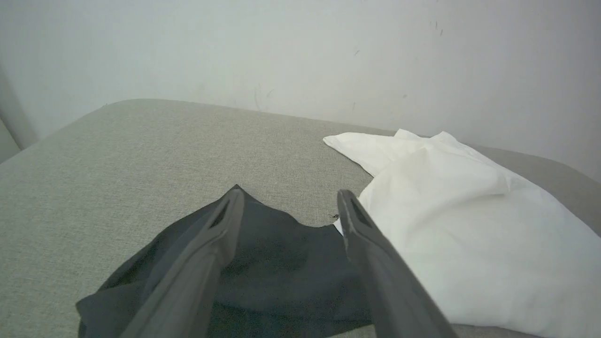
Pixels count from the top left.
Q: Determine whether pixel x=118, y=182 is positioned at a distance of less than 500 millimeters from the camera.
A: Yes
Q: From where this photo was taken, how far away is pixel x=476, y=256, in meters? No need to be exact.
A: Approximately 0.22 meters
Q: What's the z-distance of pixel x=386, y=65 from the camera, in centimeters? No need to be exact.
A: Approximately 57 centimeters
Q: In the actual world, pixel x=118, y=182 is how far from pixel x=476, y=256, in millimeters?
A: Approximately 375 millimeters
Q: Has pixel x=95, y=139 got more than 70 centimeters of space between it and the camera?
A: No
